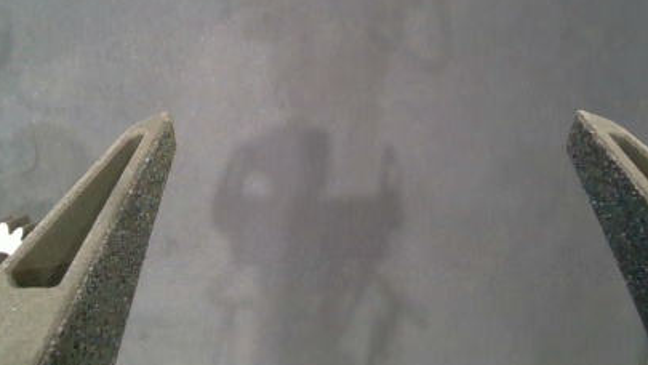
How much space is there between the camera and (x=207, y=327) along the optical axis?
36.9 centimetres

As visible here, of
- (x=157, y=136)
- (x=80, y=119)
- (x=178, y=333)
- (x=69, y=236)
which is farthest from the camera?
(x=178, y=333)

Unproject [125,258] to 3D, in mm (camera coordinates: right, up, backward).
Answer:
(-37, -14, -98)

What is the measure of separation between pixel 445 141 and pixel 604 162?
0.869 feet

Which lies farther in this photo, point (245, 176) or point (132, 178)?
point (245, 176)

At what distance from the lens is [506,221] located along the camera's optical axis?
0.382m

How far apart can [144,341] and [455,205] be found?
238mm

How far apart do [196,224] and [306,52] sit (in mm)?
141

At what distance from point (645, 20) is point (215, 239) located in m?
0.350

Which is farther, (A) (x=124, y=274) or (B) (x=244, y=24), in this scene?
(B) (x=244, y=24)

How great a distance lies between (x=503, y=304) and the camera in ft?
1.277

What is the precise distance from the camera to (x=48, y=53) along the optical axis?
1.106 ft

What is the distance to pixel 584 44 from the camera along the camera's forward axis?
1.218 feet

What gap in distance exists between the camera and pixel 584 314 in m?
0.397

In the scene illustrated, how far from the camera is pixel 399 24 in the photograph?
0.357 meters

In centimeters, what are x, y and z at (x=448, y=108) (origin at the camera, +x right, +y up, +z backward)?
(8.9, 5.3, -36.7)

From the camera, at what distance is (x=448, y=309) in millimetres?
385

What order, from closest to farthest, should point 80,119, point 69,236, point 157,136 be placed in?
point 69,236
point 157,136
point 80,119

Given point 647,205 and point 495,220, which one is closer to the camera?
point 647,205

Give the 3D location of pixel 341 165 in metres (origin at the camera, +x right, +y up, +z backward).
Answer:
(0.012, 0.012, -0.365)

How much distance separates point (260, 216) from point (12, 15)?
21.0 centimetres

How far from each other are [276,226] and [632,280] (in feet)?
0.924

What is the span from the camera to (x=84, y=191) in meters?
0.095
